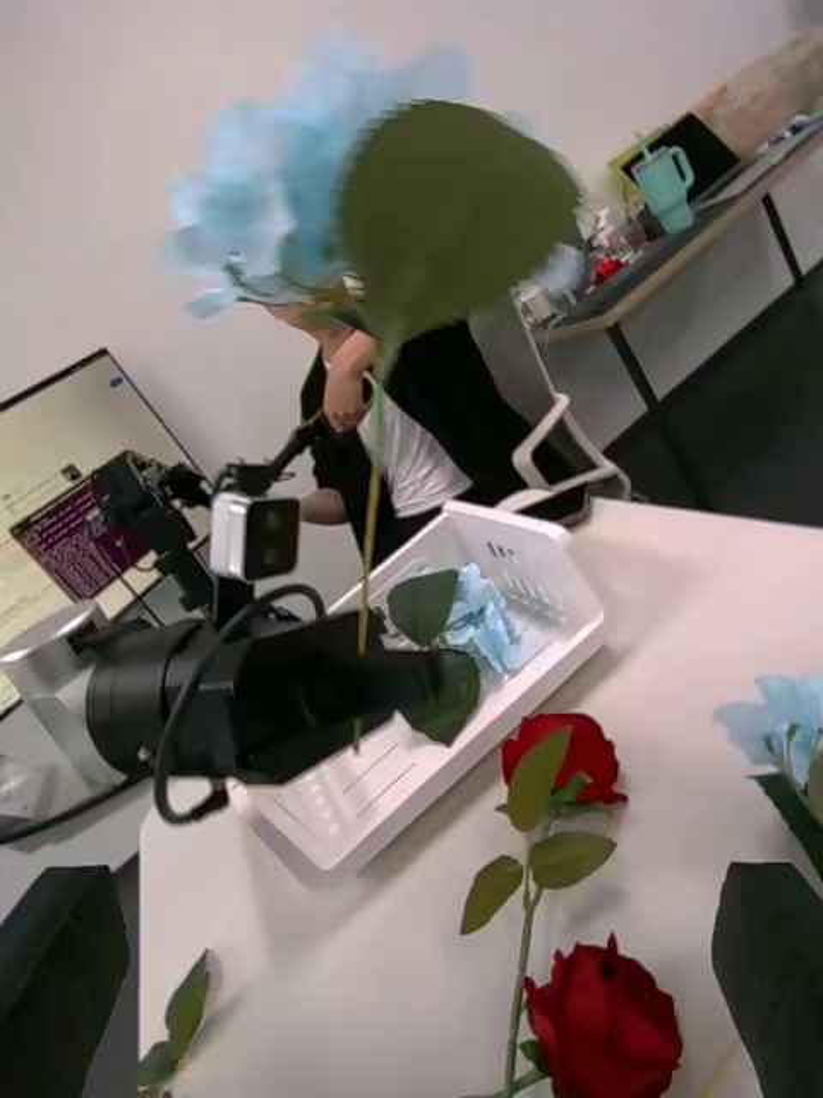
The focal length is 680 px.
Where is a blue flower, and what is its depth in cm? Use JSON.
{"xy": [763, 733], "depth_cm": 35.9}
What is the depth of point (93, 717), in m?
0.361
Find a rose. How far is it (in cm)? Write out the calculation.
Pixel: (595, 1019)
Edge pixels: (539, 1044), (673, 1005)
Size in the image = sqrt((673 - 539)**2 + (1044 - 1005)**2) = 140 px
Real size ~ 7.0 cm
Distance from the camera = focal length * real size / size in the image = 680 * 7.0 / 140 = 34.0 cm
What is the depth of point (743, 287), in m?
2.966
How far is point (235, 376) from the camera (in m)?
2.220
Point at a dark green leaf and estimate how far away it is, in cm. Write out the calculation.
Pixel: (492, 886)
Edge pixels: (462, 920), (517, 861)
Size in the image = sqrt((517 - 462)**2 + (920 - 861)**2) = 81 px
Real size ~ 5.1 cm
Distance from the camera = focal length * real size / size in the image = 680 * 5.1 / 81 = 42.8 cm
